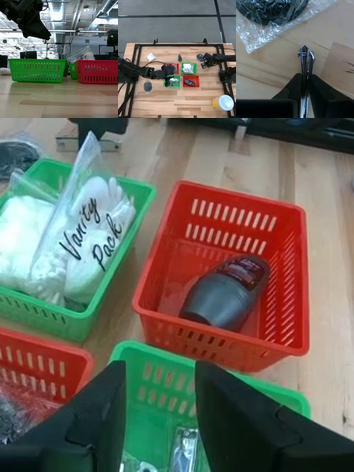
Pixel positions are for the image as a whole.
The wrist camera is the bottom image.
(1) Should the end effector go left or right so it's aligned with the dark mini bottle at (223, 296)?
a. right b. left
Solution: a.
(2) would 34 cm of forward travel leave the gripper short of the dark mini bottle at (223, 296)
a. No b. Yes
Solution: a.
